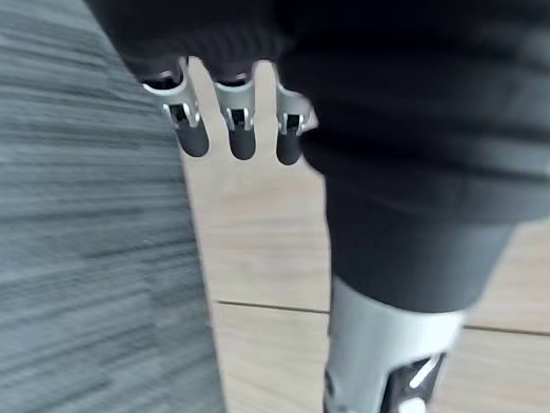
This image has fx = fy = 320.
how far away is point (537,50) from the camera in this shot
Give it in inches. 1.5 inches
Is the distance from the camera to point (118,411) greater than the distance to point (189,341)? no
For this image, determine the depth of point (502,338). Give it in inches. 10.2 inches
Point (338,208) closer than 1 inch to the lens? no
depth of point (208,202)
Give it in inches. 25.7 inches
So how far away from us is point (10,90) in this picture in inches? 20.0 inches
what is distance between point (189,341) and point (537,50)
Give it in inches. 27.0 inches
